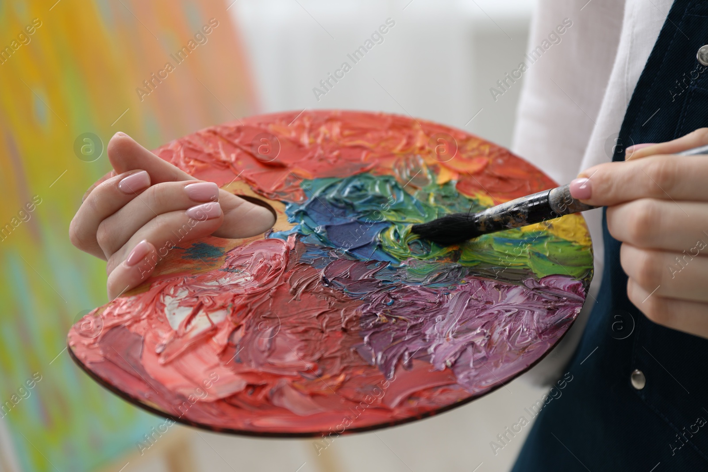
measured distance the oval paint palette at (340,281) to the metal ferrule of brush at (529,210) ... 108 mm
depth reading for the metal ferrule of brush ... 407 mm
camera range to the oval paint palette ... 401 mm
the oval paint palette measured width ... 165 mm
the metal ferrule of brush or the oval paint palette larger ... the oval paint palette
